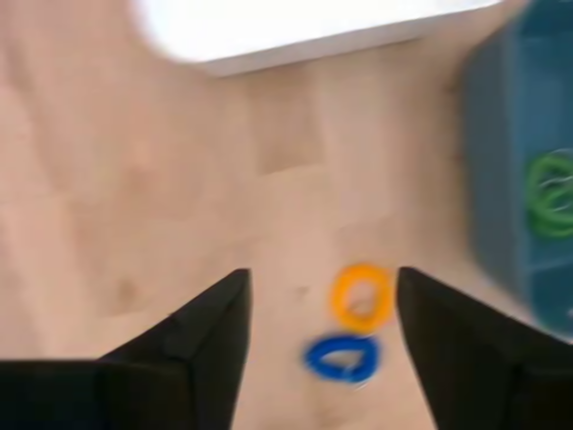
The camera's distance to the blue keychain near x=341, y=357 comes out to 29.8 centimeters.
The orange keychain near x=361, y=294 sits 29.4 centimeters from the camera.
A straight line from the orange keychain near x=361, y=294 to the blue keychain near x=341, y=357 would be 5.2 centimeters long.
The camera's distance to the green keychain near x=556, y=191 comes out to 28.6 centimeters.
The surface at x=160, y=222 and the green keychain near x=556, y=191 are 29.2 centimeters apart.
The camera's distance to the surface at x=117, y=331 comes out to 28.2 centimeters.
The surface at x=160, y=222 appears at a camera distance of 27.3 centimeters.
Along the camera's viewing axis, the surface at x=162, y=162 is 26.7 centimeters out.
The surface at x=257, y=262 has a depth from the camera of 28.3 centimeters.
